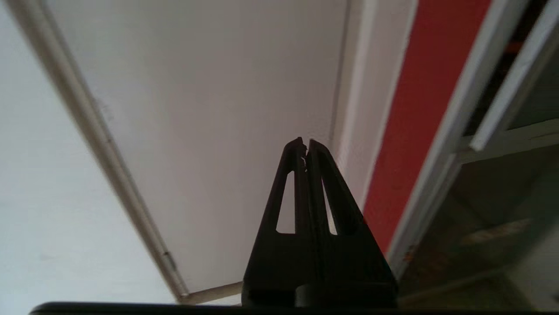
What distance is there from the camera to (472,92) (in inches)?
25.92

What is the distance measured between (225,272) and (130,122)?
3.182 feet

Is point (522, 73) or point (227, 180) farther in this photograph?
point (227, 180)

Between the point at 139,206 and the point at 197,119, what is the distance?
43.0 cm

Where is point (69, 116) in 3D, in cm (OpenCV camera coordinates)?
(-54.1, -11.5, 71.5)

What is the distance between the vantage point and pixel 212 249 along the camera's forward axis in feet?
4.321

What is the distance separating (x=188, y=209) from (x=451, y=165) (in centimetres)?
92.8

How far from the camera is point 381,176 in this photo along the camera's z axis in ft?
3.735

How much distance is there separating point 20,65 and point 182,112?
1.217ft

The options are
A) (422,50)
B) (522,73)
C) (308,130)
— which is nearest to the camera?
(522,73)

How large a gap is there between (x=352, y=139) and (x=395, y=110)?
6.92 inches

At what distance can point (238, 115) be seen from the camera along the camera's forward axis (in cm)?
89.3

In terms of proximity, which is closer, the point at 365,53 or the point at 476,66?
the point at 476,66

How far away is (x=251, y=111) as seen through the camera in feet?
2.941

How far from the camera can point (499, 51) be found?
59.9 centimetres

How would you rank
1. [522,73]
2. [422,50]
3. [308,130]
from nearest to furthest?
1. [522,73]
2. [422,50]
3. [308,130]

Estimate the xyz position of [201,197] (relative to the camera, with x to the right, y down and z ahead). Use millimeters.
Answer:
(-304, 136, 1081)

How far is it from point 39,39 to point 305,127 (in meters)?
0.750

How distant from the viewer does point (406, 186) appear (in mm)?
984

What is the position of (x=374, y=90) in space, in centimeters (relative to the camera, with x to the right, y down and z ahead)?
(30.1, -23.0, 91.8)

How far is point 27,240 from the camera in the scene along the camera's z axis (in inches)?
38.18

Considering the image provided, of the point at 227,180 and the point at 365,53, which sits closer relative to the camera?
the point at 365,53

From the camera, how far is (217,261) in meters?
1.393
